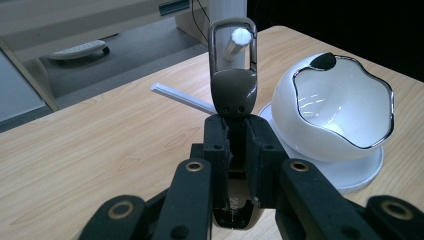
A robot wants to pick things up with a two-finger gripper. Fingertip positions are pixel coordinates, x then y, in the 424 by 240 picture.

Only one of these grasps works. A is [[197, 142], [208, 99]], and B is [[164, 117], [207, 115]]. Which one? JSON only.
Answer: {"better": "A", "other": "too_narrow"}

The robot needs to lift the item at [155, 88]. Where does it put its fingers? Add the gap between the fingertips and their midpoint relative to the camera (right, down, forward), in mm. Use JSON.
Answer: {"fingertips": [[132, 122], [239, 111]], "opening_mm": 83, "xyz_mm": [-20, -3, 168]}

